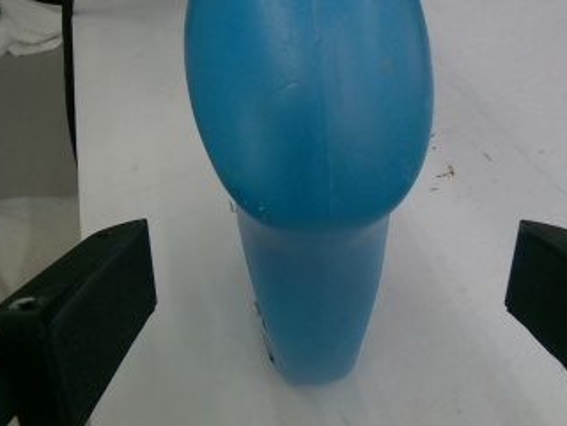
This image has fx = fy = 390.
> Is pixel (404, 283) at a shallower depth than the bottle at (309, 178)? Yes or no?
no
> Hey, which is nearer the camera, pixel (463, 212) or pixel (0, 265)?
pixel (463, 212)
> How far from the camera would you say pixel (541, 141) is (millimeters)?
approx. 272 millimeters
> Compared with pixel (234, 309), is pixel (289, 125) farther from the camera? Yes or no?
no
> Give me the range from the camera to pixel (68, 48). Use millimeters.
approx. 400 millimeters
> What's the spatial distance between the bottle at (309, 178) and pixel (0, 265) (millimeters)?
approx. 422 millimeters
